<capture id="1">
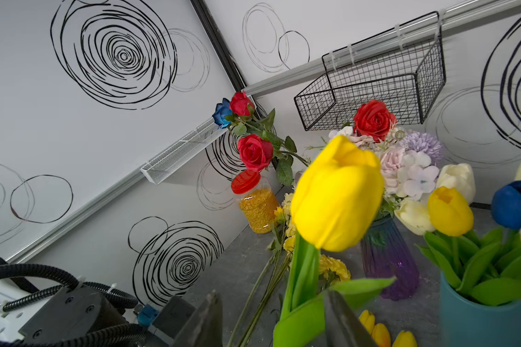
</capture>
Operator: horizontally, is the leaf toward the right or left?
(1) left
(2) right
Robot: 2
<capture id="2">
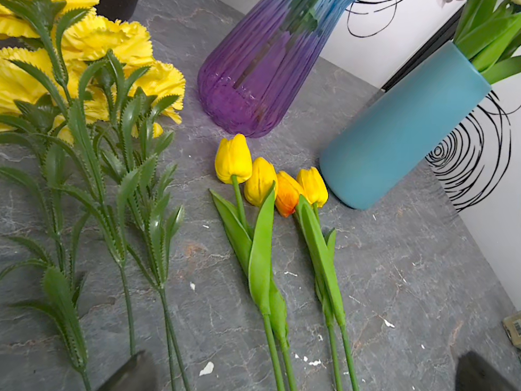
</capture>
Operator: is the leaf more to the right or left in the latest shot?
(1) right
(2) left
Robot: 2
